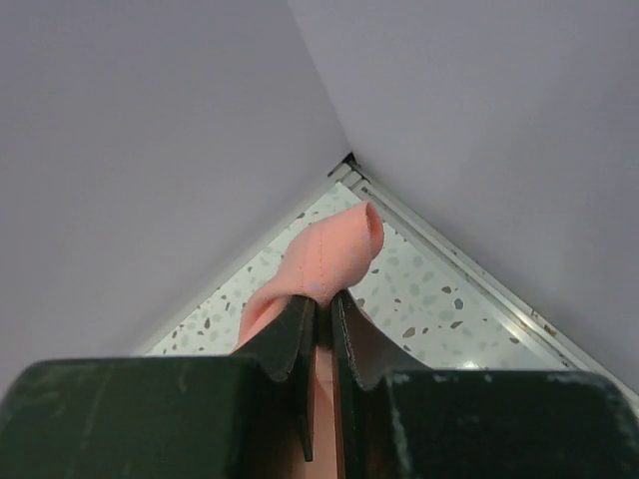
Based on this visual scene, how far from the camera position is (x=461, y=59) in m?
0.318

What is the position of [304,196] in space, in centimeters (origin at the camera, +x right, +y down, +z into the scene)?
(-4.4, -9.2, 73.0)

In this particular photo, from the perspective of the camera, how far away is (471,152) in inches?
15.95

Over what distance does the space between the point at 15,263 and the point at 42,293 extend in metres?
0.067

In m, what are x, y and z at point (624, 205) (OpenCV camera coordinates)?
(0.219, -0.030, 0.287)

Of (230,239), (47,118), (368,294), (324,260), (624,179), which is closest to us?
(324,260)

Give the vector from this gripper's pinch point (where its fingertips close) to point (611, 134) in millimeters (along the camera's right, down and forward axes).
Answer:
(187, -91, 104)

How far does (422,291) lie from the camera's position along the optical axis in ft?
1.907

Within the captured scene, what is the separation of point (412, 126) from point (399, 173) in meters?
0.150

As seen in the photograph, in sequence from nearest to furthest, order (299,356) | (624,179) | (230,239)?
(299,356), (624,179), (230,239)

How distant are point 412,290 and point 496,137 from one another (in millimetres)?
286

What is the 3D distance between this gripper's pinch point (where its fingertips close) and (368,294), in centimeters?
46.6

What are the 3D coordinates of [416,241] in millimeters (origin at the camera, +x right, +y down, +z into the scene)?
(142, -6, 625)

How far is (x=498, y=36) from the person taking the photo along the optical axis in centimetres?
27.0

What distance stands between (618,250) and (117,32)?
0.527 meters

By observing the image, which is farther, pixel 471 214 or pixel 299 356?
pixel 471 214

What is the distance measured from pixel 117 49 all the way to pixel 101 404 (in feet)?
1.614

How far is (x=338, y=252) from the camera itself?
0.400 ft

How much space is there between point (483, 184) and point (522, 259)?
0.402 feet

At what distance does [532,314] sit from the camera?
21.05 inches

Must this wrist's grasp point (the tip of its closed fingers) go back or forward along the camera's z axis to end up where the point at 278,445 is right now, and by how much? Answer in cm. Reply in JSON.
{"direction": "back", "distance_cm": 9.3}

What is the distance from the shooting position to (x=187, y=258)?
0.669 metres

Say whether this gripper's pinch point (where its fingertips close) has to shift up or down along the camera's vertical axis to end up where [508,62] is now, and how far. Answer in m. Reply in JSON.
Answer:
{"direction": "up", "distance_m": 0.150}

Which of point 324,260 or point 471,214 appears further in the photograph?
point 471,214

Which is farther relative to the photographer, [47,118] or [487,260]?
[487,260]

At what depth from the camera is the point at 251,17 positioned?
48.0 cm

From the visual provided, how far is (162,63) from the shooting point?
1.485 feet
